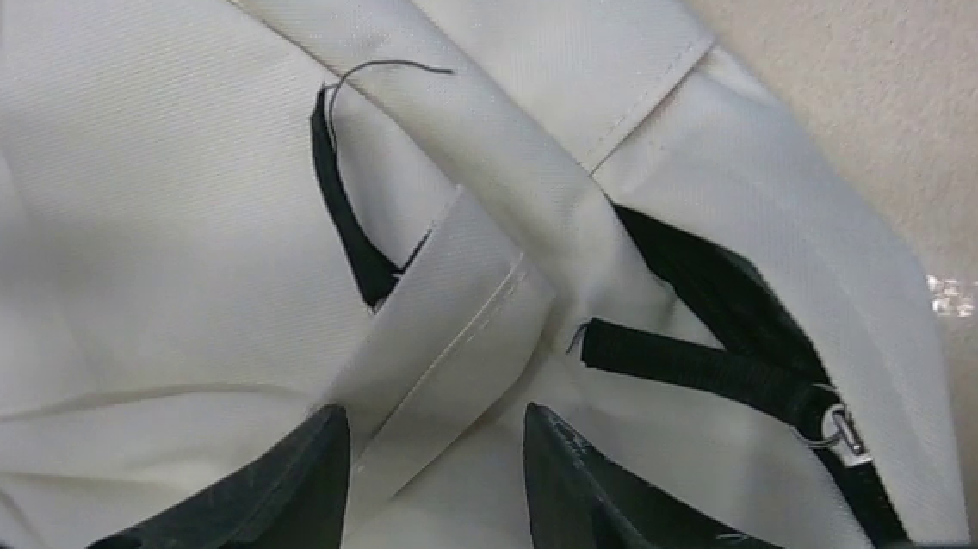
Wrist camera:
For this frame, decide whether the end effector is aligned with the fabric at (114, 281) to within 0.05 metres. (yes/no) No.
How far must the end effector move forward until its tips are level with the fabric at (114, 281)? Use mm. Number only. 45
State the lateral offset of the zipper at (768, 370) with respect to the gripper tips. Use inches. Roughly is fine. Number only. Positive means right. 3
